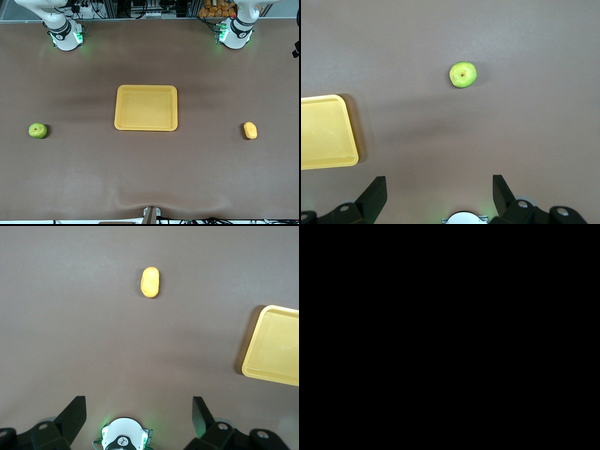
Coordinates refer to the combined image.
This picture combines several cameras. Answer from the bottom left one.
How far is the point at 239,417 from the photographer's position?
706 millimetres

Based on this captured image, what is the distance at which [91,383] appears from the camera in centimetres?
69.1

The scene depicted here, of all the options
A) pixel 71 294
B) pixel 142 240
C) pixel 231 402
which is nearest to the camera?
pixel 142 240

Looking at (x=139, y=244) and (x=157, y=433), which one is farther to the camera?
(x=157, y=433)

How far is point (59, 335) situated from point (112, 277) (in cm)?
28.5

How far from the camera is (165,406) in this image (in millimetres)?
704

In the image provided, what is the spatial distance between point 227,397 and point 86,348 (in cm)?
56.1

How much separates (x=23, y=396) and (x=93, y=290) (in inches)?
20.09

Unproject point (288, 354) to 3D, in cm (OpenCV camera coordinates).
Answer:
(49.6, 5.1, 64.7)

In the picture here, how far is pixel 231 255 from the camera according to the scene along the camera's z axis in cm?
58.2

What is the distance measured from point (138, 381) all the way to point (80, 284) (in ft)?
1.313

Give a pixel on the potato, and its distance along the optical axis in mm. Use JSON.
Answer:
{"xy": [150, 282], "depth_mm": 552}

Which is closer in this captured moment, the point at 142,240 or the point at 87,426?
the point at 142,240

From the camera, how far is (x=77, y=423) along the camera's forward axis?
0.444ft

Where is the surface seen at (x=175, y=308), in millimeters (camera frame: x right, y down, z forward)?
(84, -109, 623)

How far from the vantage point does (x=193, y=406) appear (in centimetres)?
14.8

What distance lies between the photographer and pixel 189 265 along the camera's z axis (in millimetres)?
592

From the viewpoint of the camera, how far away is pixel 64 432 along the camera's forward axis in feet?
0.373
